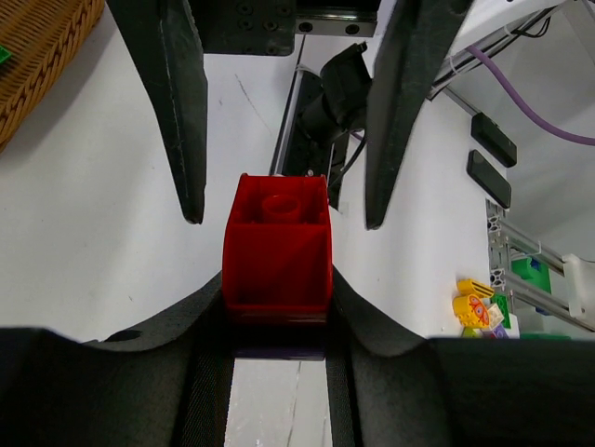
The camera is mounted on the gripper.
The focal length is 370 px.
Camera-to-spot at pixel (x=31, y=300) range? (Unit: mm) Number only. 317
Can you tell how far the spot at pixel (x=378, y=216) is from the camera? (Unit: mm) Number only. 132
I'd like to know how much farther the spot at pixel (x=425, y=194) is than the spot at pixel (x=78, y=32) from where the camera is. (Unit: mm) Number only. 343
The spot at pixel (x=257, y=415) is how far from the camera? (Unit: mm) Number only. 395
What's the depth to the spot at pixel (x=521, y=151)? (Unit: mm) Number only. 1018
